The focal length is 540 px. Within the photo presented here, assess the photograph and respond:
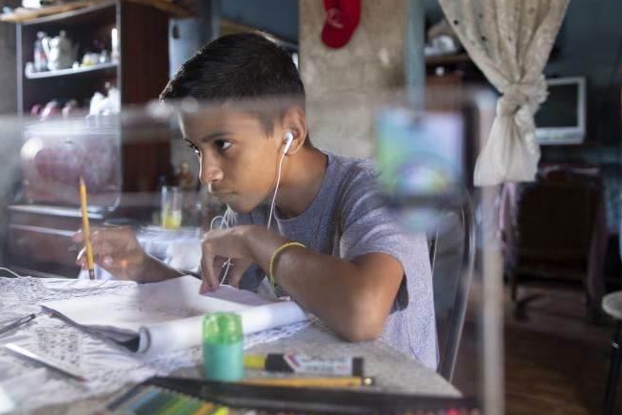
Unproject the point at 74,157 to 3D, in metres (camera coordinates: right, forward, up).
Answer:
(-1.37, 3.06, 0.29)

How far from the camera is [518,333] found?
311 cm

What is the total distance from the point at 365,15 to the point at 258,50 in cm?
176

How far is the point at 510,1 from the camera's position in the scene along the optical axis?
2.28 metres

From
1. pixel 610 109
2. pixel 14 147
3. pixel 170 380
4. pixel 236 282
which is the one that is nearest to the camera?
pixel 170 380

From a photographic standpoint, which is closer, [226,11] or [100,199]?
[100,199]

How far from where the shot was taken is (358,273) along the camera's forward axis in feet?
2.37

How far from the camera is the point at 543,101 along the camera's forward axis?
92.2 inches

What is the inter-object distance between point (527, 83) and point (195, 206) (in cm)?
164

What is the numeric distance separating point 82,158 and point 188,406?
2903 mm

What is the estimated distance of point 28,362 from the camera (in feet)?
1.85

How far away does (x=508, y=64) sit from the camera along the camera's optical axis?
7.57 feet

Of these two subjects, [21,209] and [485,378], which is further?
[21,209]

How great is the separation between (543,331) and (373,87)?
169 centimetres

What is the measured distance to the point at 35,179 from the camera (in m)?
3.11

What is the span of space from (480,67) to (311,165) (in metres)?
1.61

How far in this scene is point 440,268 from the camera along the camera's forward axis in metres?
1.27

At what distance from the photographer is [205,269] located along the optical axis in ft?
2.69

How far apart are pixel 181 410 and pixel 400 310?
43cm

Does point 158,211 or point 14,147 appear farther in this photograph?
point 14,147

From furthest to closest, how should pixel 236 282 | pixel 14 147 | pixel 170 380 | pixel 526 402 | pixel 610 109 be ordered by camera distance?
1. pixel 610 109
2. pixel 14 147
3. pixel 526 402
4. pixel 236 282
5. pixel 170 380

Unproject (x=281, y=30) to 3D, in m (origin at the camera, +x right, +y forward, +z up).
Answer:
(-0.20, 3.50, 1.16)

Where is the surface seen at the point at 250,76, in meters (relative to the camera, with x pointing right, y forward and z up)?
(-0.11, 0.94, 0.23)
